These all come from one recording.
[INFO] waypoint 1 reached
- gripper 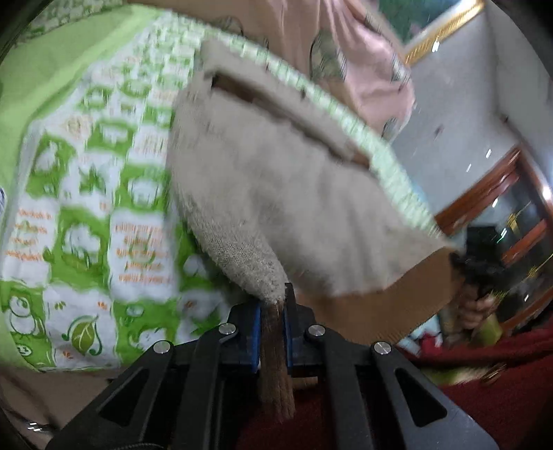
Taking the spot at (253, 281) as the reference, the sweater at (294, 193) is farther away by 11.9 centimetres.
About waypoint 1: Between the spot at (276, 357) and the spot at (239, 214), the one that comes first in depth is the spot at (276, 357).
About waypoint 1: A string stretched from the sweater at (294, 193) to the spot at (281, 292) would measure 13.9 centimetres.
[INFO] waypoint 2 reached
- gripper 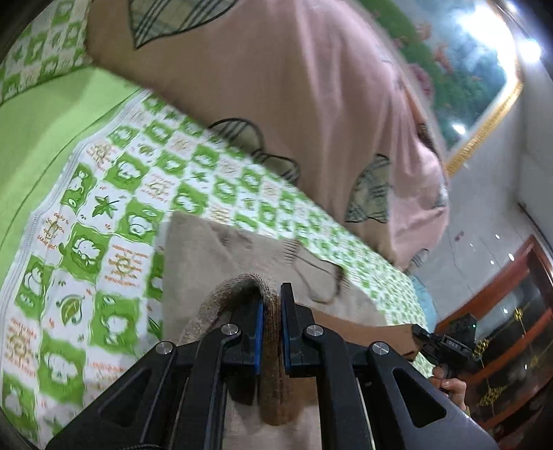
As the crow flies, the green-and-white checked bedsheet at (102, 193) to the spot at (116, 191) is 1.5 centimetres.
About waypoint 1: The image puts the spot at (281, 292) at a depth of 10.5 centimetres.
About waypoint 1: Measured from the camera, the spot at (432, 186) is 167.6 centimetres away.
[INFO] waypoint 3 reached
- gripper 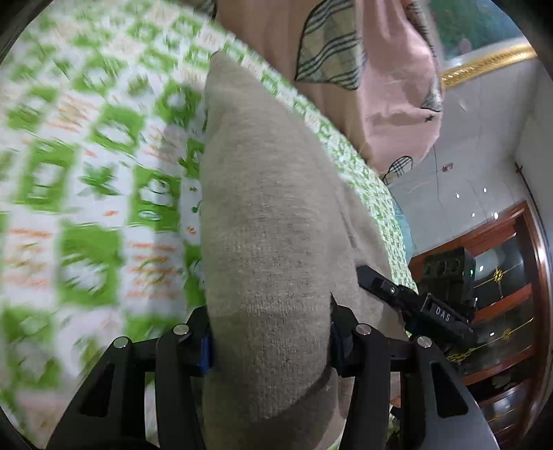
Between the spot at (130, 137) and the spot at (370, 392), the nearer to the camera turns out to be the spot at (370, 392).
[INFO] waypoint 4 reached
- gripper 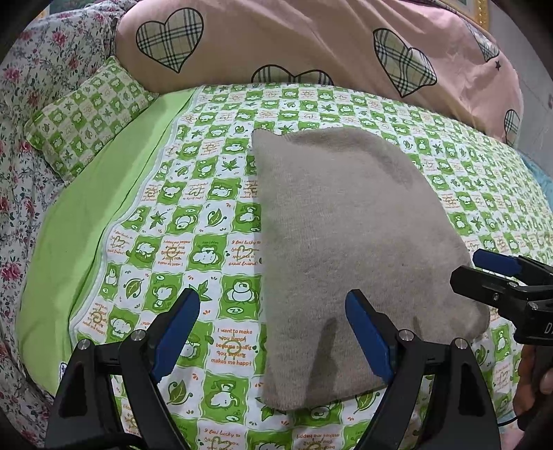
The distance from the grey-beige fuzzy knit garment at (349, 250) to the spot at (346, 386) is 10.1 centimetres.
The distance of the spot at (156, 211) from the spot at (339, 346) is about 26.1 centimetres.
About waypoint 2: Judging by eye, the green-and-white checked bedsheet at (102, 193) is 15.0 centimetres from the camera.
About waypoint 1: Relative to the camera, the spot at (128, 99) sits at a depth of 14.7 centimetres.
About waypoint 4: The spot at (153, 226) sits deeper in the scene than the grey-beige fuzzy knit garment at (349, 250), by 8.7 centimetres.
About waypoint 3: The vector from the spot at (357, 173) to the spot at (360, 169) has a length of 5.5 centimetres.
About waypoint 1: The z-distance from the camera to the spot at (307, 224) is 21.2 centimetres.
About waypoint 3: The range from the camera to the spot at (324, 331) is 7.7 centimetres.
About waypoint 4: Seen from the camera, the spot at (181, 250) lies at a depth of 21.9 centimetres.
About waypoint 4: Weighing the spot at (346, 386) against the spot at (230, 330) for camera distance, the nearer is the spot at (346, 386).
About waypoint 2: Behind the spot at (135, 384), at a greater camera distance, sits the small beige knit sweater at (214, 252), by 15.1 centimetres.
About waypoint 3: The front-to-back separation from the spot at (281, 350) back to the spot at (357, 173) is 37.8 centimetres.
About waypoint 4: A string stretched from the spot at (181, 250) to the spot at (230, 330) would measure 10.5 centimetres.
